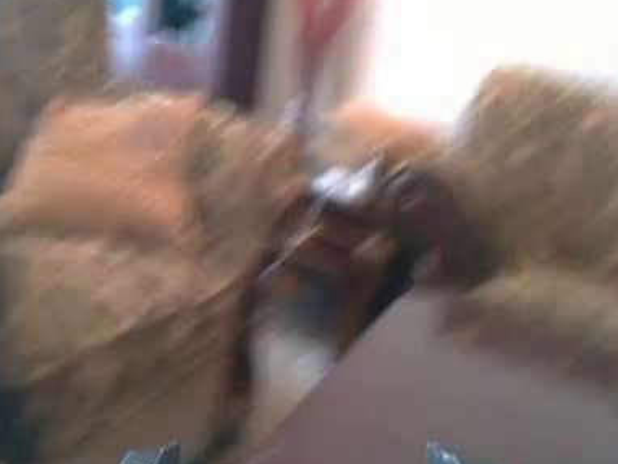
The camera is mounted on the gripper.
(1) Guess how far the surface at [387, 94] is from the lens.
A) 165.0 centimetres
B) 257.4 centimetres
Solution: B)
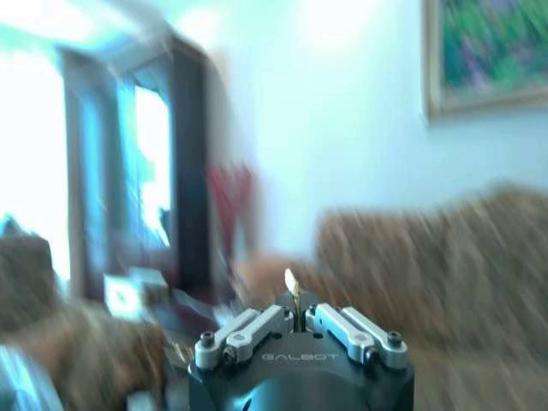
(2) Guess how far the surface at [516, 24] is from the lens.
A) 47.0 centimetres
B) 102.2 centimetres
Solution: B)
